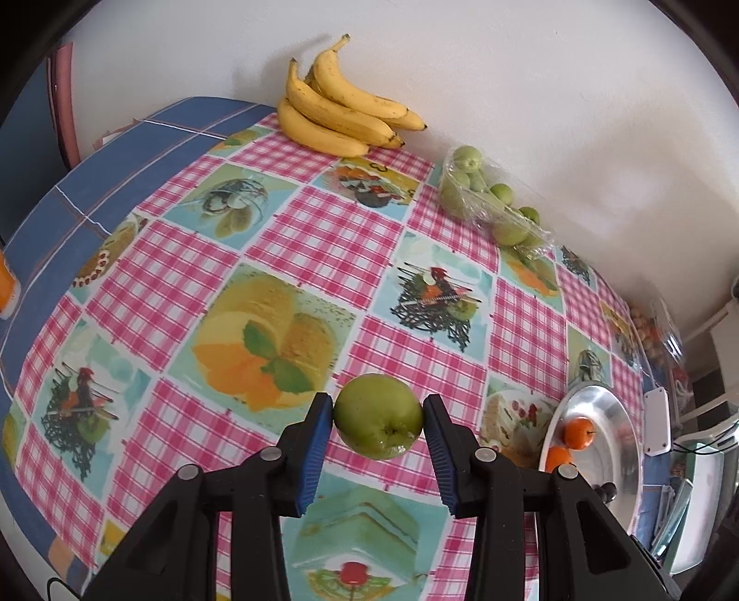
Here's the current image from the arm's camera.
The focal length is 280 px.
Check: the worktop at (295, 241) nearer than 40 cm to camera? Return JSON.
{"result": true}
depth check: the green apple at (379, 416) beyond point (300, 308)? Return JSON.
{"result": false}
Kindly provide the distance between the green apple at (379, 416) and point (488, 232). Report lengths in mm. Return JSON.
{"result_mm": 330}
